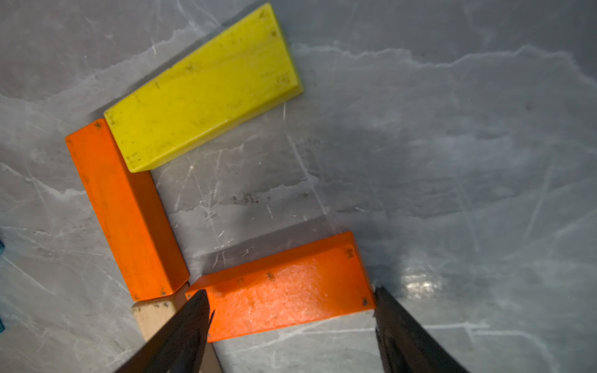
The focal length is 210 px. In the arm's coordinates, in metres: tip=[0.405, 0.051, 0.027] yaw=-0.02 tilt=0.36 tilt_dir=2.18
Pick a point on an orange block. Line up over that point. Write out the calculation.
Orange block: at (121, 192)
Spot straight below the gripper: (294, 299)
Error right in the picture ≈ -0.089 m
Error up in the picture ≈ 0.043 m
Picture right, in the arm's axes = (cos(yaw), sin(yaw)) = (cos(-0.02), sin(-0.02)) = (1.000, -0.020)
Picture up, in the arm's axes = (-sin(yaw), cos(yaw)) = (0.020, 1.000)
Move = error right × picture right + error up × picture up = -0.089 × (1.000, -0.020) + 0.043 × (0.020, 1.000) = (-0.088, 0.045) m
Goal = tip + move = (0.405, 0.051) + (-0.088, 0.045) = (0.317, 0.096) m
Distance to move = √((-0.088)² + 0.045²) = 0.099 m
Lined up before moving (within 0.02 m)? 0.099 ≥ 0.02, so no
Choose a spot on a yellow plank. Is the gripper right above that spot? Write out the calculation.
Yellow plank: at (237, 76)
Spot straight below the gripper: (294, 299)
Error right in the picture ≈ -0.023 m
Error up in the picture ≈ 0.090 m
Picture right, in the arm's axes = (cos(yaw), sin(yaw)) = (cos(-0.02), sin(-0.02)) = (1.000, -0.020)
Picture up, in the arm's axes = (-sin(yaw), cos(yaw)) = (0.020, 1.000)
Move = error right × picture right + error up × picture up = -0.023 × (1.000, -0.020) + 0.090 × (0.020, 1.000) = (-0.021, 0.090) m
Goal = tip + move = (0.405, 0.051) + (-0.021, 0.090) = (0.384, 0.141) m
Distance to move = √((-0.021)² + 0.090²) = 0.092 m
Lined up (within 0.02 m)? 0.092 ≥ 0.02, so no
